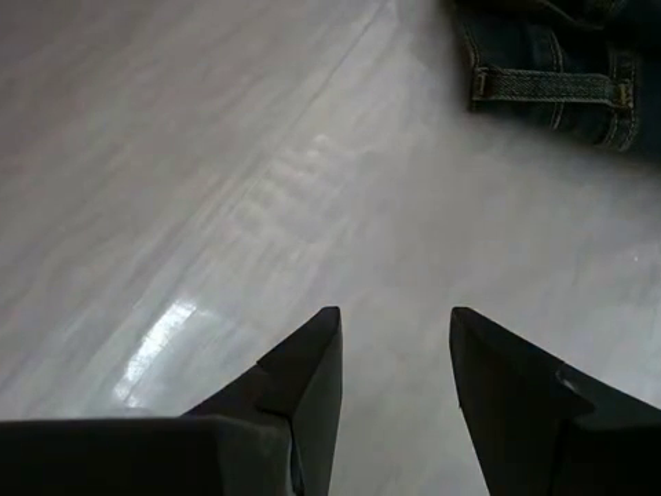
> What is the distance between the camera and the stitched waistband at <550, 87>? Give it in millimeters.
183 mm
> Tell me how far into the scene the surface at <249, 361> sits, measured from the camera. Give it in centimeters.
15.1 cm
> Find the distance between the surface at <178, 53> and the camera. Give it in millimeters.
183 mm
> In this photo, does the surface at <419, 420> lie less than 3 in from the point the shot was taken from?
No
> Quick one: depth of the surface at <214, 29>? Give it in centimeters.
19.1 cm
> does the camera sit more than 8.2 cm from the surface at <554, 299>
Yes
